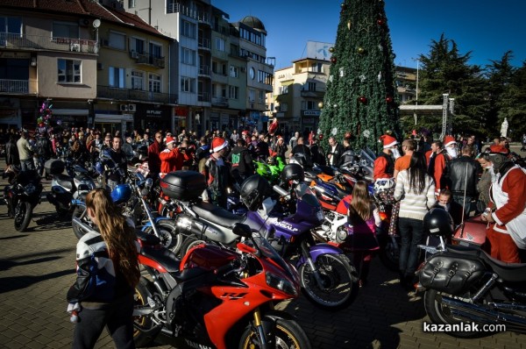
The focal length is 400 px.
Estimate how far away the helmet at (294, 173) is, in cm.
614.5
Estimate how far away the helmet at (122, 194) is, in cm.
584.8
